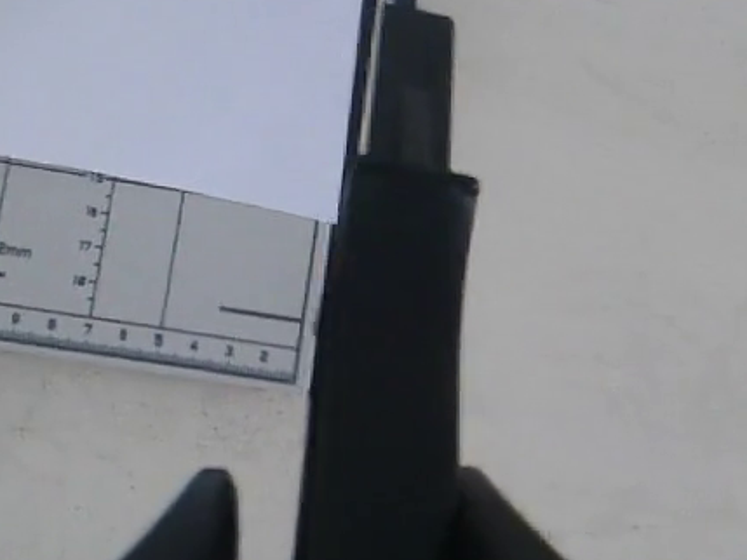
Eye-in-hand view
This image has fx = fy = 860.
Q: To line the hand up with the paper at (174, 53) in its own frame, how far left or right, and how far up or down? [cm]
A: 4.6 cm left, 5.2 cm up
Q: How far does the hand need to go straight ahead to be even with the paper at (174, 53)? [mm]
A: 159 mm
